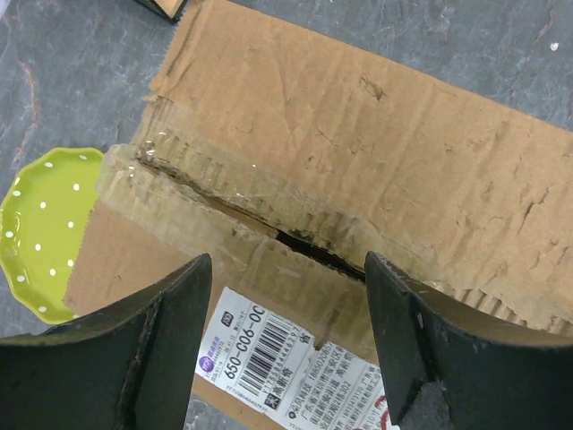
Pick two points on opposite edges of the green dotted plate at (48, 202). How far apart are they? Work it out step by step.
Real span ≈ 18.1 cm
Opposite edges: (28, 307), (58, 148)
Span in pixels = √((58 - 28)² + (307 - 148)²) = 162 px
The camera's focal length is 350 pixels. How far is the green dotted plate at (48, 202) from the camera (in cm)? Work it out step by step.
Distance from the camera = focal length × real span / span in pixels = 350 × 18.1 / 162 = 39.1 cm
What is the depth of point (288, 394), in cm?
16.3
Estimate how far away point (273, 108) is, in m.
0.17
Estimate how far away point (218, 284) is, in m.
0.17
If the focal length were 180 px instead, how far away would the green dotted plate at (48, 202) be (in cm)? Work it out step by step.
Distance from the camera = focal length × real span / span in pixels = 180 × 18.1 / 162 = 20.1 cm
